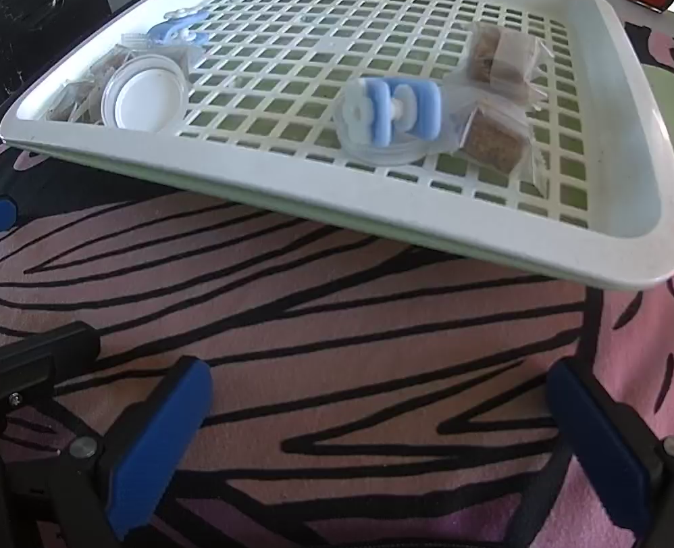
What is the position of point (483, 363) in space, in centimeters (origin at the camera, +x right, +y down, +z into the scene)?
(4.3, 2.7, 11.5)

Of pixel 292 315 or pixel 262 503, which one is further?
pixel 292 315

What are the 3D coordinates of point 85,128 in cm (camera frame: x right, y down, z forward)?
(-10.3, -5.5, 13.6)

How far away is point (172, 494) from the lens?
4.02 inches

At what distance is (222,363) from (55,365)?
0.057 m

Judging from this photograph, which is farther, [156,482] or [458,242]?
[458,242]

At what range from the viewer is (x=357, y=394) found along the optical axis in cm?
11.5

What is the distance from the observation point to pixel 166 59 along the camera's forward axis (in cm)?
15.7

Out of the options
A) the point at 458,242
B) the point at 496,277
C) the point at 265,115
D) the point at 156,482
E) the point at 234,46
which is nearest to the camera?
the point at 156,482

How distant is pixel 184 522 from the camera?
97mm

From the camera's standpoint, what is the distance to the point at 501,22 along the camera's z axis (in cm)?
21.0

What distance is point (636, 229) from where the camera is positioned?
10.3 centimetres

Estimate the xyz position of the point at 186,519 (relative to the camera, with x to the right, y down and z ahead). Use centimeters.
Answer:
(-4.4, 7.0, 9.8)

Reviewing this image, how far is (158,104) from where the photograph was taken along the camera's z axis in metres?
0.161

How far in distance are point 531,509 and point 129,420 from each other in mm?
102

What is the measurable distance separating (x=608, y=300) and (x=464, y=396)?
0.062 m

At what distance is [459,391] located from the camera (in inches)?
4.40

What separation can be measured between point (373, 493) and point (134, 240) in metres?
0.126

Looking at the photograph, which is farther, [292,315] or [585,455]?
[292,315]

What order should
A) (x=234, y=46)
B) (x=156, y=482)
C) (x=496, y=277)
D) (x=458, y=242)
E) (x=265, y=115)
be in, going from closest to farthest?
(x=156, y=482), (x=458, y=242), (x=496, y=277), (x=265, y=115), (x=234, y=46)

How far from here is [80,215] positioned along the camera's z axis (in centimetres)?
16.4

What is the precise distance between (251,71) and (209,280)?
11.7cm

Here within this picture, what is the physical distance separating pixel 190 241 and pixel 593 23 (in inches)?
9.87
